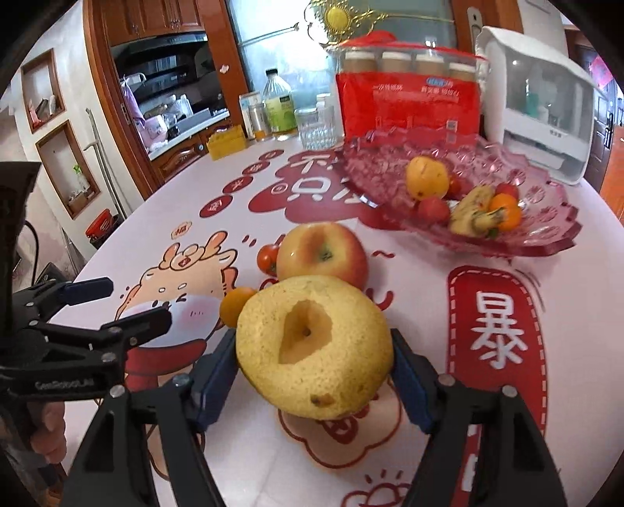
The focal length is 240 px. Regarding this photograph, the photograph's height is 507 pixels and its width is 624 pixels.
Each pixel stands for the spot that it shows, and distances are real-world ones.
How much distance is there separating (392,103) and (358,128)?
0.087m

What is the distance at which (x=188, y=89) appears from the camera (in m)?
1.515

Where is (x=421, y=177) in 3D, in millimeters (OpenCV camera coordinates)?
(116, -98, 225)

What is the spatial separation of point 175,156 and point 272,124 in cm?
106.4

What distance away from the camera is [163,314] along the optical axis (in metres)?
0.130

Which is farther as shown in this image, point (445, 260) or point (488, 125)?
point (488, 125)

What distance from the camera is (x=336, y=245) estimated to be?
161 mm

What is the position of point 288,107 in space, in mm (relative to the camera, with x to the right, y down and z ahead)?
(-61, -399, 491)

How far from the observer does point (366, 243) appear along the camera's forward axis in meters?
0.233

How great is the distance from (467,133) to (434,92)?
10.5 centimetres

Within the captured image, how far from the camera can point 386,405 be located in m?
0.129

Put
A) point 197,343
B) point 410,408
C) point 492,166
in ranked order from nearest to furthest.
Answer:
1. point 410,408
2. point 197,343
3. point 492,166

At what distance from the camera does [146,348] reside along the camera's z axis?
0.186 m

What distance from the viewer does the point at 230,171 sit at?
452 mm

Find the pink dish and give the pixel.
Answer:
(546, 218)

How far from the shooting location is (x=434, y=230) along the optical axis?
13.0cm

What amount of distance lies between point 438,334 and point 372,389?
3.91 inches

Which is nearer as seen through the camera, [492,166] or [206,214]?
[492,166]
